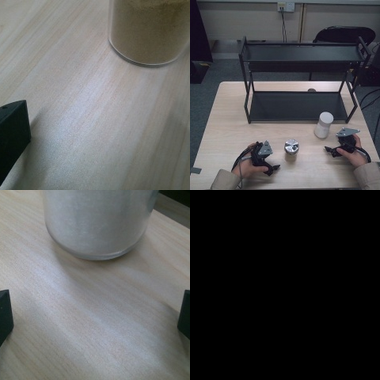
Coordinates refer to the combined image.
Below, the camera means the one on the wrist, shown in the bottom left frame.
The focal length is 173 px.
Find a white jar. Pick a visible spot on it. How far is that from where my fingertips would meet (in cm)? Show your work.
Where the fingertips would meet: at (93, 294), depth ≈ 11.2 cm
White jar: at (98, 222), depth ≈ 11.2 cm
Forward = object depth - fingertip depth = 11.2 - 11.2 = 0.0 cm
Right of the fingertips ≈ 0.3 cm
Down from the fingertips ≈ -4.7 cm
Distance = √(forward² + right² + down²) = √(0.0² + 0.3² + (-4.7)²) = 4.7 cm
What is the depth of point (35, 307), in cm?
13.1
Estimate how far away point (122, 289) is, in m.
0.139
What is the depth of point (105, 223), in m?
0.113
